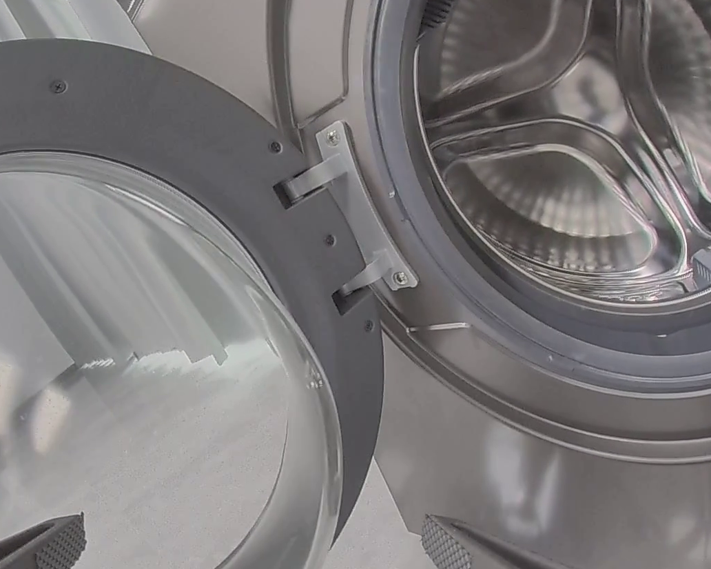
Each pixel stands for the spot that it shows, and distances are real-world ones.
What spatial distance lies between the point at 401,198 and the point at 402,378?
162 millimetres

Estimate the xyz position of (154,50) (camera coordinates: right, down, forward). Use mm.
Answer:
(-162, -220, 263)

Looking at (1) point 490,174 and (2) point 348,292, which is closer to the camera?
(2) point 348,292

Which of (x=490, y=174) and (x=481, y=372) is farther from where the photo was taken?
(x=490, y=174)

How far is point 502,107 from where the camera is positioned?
44.9cm

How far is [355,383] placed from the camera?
25.4 cm

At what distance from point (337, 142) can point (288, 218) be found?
7.4 cm

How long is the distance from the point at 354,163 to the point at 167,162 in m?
0.13

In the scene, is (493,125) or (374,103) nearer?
(374,103)

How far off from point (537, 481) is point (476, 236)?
227 millimetres

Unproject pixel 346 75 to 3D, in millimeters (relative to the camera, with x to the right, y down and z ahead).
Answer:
(0, -139, 230)

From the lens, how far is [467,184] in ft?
1.71

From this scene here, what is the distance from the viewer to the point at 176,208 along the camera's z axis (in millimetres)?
184

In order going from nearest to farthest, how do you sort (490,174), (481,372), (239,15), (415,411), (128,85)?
(128,85), (239,15), (481,372), (415,411), (490,174)

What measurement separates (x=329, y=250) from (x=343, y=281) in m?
0.02

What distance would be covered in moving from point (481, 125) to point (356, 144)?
301mm

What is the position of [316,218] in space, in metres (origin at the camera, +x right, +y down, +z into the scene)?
(-0.024, -0.043, 0.235)

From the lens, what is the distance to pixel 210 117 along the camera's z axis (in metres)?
0.20

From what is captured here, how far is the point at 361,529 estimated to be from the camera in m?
0.51

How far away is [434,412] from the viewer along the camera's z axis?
0.33m

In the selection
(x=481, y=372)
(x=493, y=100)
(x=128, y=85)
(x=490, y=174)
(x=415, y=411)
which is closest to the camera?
(x=128, y=85)

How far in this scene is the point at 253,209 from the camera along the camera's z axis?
212mm

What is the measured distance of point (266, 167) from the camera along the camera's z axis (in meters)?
0.22
